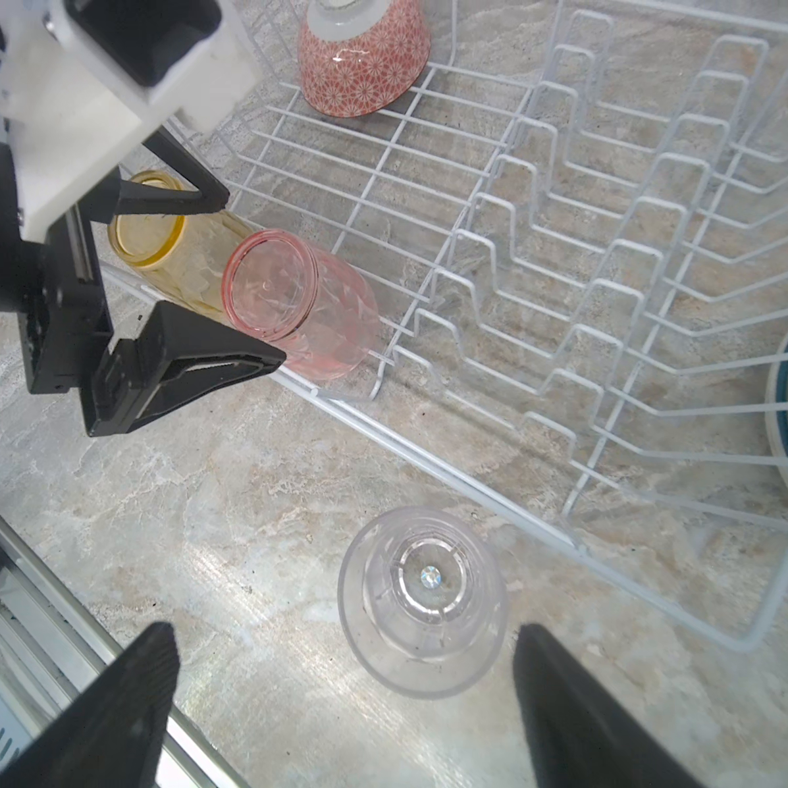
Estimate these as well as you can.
**If the photo were rotated 90 degrees counterclockwise, would the yellow tumbler near (149,232) appear above or below the pink tumbler near (300,300)?**
below

**Sideways bump of the yellow tumbler near (149,232) with the gripper: trailing edge is left or right, camera view?**
right

